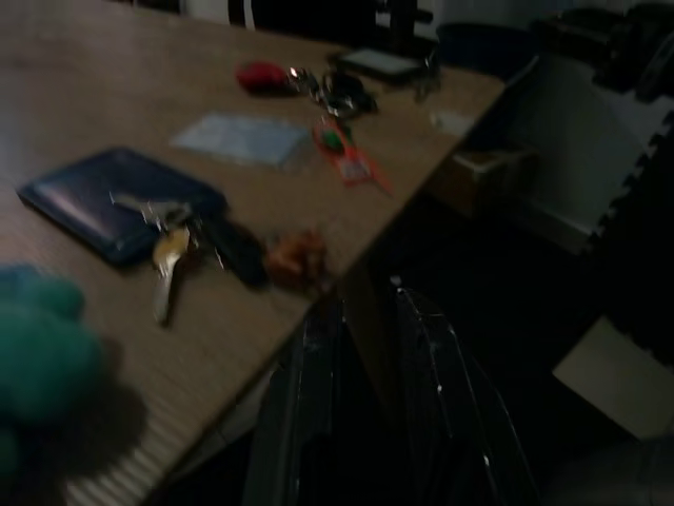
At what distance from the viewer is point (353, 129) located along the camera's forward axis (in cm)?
34.9

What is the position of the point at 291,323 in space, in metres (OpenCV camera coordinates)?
(-0.021, 0.030, 0.185)

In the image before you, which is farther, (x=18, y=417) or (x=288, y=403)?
(x=18, y=417)

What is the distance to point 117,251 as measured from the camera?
21.1 cm

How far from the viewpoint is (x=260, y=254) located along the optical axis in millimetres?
212

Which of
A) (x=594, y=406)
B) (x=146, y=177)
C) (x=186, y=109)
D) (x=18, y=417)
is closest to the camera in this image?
(x=18, y=417)

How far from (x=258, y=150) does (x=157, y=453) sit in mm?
225

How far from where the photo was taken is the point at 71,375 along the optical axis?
0.440ft

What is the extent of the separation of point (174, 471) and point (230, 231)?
115 mm

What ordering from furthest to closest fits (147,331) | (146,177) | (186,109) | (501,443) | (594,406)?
(594,406) → (186,109) → (146,177) → (147,331) → (501,443)

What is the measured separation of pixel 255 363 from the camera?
16.9 centimetres

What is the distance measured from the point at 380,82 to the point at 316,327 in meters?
0.401

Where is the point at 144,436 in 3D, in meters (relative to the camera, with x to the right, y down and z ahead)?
(-0.067, 0.063, 0.145)

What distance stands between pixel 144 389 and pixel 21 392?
0.040 m

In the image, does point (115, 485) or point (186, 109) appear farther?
point (186, 109)

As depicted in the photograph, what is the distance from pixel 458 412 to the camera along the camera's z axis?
70 mm

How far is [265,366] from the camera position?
0.171 metres

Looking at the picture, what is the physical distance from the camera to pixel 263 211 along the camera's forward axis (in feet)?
0.822

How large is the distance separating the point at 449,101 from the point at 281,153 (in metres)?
0.183

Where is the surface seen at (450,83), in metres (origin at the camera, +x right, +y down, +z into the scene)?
(0.115, -0.177, 0.440)

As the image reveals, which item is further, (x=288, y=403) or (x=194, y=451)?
(x=194, y=451)

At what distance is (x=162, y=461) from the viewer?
140mm

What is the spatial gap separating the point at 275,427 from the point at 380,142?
287mm
